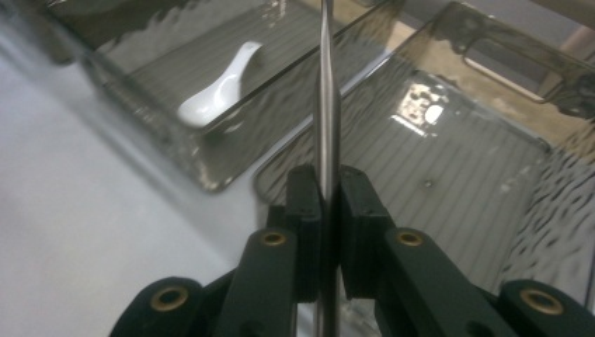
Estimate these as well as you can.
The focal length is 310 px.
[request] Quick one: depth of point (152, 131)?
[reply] Close to 21.3 centimetres.
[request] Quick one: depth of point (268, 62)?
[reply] Close to 30.4 centimetres.
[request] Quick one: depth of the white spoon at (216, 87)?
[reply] Close to 25.7 centimetres.
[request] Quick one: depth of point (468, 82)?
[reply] Close to 30.5 centimetres.
